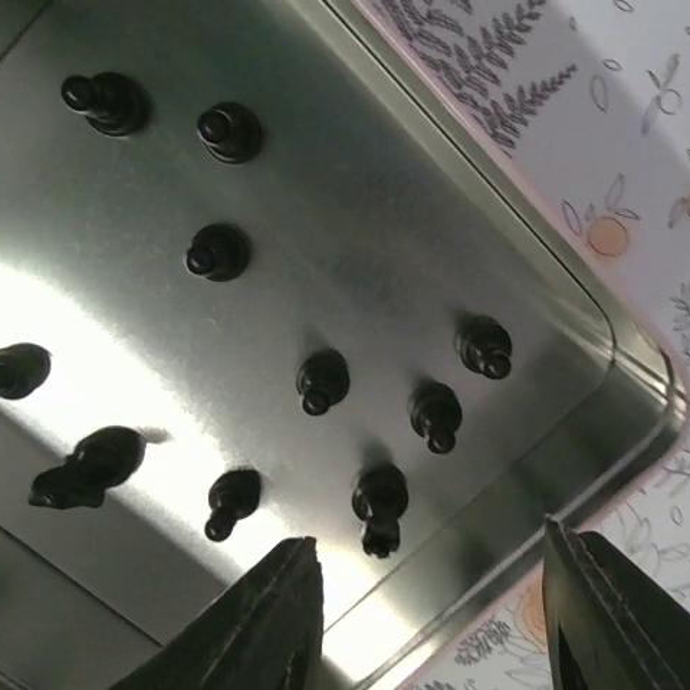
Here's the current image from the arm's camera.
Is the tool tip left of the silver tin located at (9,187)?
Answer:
no
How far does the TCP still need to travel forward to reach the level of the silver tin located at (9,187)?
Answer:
approximately 9.5 cm
